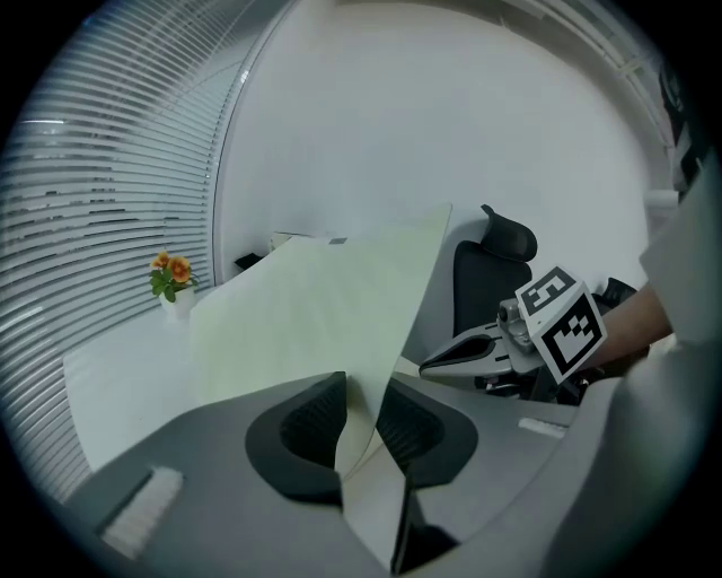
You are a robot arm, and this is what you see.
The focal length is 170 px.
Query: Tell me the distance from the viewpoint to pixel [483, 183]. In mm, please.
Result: 523
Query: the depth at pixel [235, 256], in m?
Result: 0.543
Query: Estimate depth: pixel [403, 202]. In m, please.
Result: 0.600
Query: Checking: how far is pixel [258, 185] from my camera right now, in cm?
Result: 56.1
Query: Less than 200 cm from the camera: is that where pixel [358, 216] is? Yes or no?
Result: yes
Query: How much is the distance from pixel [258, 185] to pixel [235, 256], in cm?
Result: 30.0
